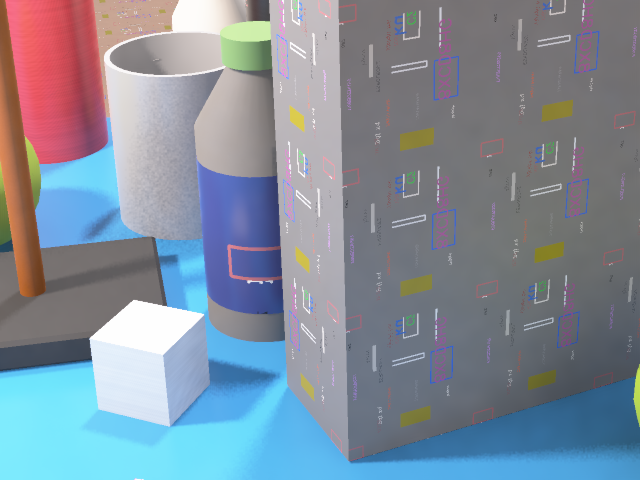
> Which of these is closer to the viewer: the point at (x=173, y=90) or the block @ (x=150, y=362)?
the block @ (x=150, y=362)
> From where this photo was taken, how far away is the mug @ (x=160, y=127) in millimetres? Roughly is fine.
667 millimetres
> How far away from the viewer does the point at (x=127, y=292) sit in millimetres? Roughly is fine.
613 millimetres
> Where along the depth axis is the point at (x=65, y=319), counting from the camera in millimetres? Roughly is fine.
591 millimetres
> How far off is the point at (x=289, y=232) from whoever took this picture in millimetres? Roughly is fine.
519 millimetres
